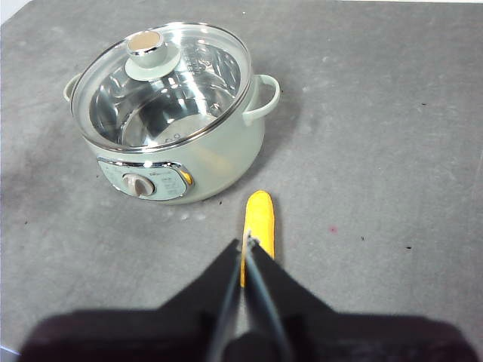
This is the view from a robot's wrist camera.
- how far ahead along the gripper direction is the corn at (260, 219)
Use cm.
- about 26 centimeters
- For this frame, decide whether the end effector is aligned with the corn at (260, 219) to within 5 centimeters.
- no
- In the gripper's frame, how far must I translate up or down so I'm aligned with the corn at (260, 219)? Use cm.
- down 12 centimeters
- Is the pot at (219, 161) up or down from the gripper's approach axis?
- down
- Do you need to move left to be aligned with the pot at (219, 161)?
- yes
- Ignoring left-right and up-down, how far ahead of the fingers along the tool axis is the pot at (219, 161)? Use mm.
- about 282 millimeters
